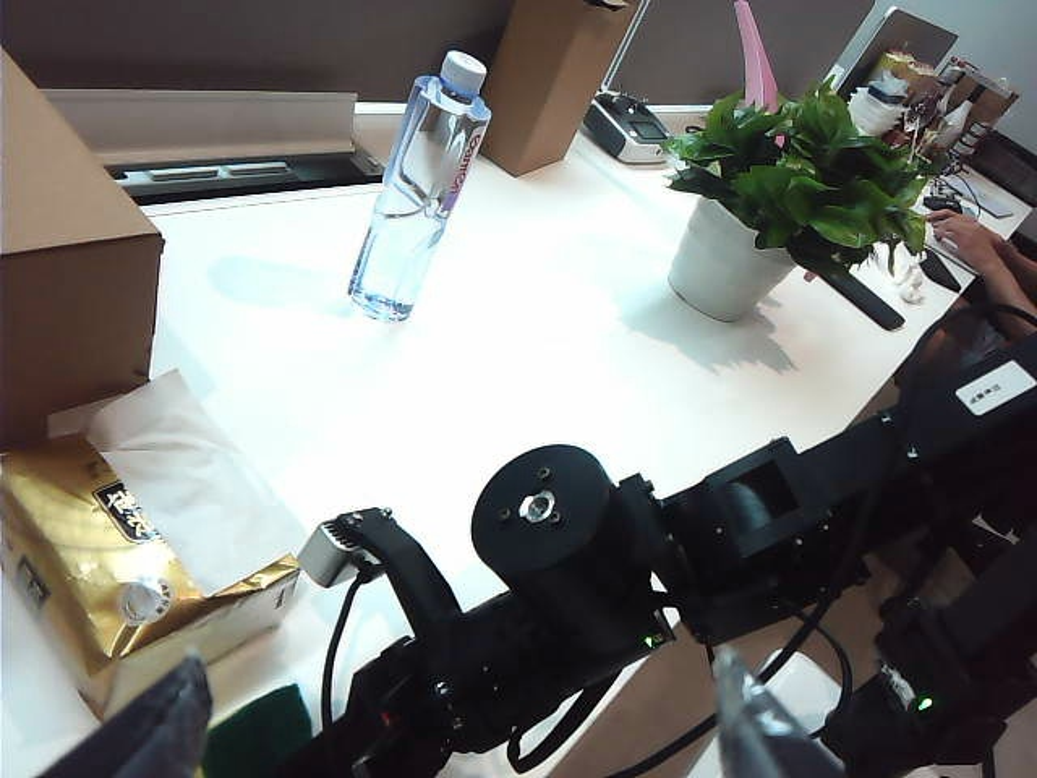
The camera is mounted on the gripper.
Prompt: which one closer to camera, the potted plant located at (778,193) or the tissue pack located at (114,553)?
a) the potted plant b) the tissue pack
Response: b

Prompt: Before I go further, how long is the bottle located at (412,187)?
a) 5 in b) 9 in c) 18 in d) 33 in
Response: b

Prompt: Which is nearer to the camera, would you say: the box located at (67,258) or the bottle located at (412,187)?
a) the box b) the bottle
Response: a

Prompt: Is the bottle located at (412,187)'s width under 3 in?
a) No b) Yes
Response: b

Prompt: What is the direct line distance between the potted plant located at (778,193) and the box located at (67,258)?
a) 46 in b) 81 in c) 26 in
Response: c

